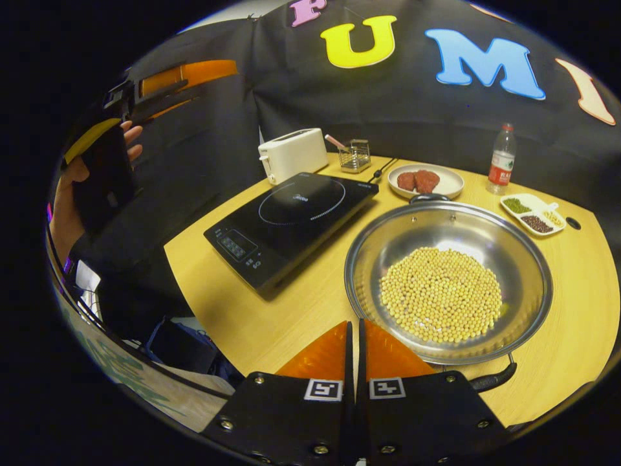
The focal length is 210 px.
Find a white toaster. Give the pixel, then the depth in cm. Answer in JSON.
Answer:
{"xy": [292, 154], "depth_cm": 56.2}

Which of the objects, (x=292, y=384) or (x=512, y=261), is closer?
(x=292, y=384)

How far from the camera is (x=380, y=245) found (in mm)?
287

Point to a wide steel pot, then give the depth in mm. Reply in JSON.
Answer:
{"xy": [447, 278], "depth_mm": 241}

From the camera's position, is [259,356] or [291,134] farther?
[291,134]

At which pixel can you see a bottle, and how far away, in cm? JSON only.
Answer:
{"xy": [502, 158], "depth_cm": 30.1}

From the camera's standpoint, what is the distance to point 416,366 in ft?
0.228

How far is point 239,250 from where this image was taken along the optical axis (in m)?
0.333

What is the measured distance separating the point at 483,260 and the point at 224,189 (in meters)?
1.203

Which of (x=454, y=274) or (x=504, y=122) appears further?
(x=504, y=122)

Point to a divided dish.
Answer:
[535, 213]

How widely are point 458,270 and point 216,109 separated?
1.180 meters

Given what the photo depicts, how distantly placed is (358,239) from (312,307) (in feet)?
0.407

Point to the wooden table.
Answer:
(583,310)

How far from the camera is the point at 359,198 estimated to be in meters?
0.385

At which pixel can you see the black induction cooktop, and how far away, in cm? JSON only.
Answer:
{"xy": [292, 220], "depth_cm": 37.1}

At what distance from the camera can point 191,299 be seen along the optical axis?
1.073ft

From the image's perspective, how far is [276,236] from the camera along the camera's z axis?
1.122 ft

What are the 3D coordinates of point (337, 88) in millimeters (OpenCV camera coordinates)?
(63, -620, 599)

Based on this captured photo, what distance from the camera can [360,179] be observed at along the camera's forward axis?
1.821ft

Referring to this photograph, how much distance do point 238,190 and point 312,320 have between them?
3.421ft

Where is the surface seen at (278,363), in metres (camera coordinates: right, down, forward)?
(-0.050, 0.181, 0.210)

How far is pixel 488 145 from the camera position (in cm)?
38.5
